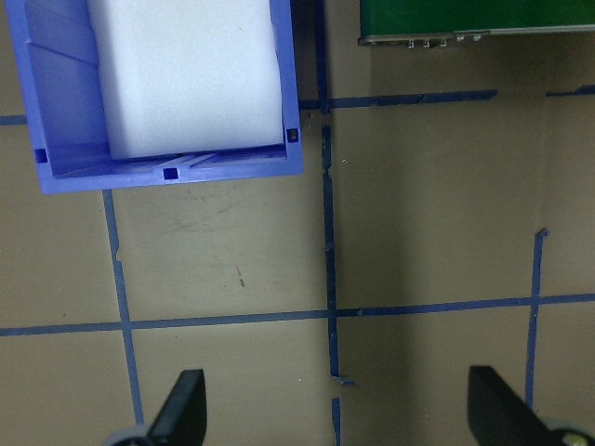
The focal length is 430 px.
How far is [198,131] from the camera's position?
0.436m

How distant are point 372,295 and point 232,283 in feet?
0.533

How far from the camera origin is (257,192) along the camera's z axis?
0.473m

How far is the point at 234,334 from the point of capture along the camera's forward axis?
0.511 meters

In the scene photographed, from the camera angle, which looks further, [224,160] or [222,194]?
[222,194]

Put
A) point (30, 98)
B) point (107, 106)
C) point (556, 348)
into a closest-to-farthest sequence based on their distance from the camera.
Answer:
point (30, 98)
point (107, 106)
point (556, 348)

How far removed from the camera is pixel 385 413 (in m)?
0.536

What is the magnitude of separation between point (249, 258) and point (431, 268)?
209 mm

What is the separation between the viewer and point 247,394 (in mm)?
529

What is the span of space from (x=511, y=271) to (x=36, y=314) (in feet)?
1.823

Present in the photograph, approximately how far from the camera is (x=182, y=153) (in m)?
0.441

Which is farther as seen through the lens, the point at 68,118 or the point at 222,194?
the point at 222,194

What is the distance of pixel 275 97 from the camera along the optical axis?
429 mm

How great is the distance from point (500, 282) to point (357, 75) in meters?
0.287

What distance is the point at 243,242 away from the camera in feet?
1.595

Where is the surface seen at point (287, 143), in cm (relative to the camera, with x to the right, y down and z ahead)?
(-1.1, -6.3, 33.8)

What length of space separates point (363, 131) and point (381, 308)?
206mm

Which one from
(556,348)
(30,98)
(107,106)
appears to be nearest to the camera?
(30,98)

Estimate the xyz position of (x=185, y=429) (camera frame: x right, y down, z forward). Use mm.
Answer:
(-32, 57, 118)

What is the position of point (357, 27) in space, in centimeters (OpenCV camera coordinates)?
(5.7, -19.9, 43.6)

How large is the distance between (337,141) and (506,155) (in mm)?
184

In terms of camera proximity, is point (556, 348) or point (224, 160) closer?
point (224, 160)

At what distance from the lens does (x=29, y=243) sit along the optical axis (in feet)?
1.591
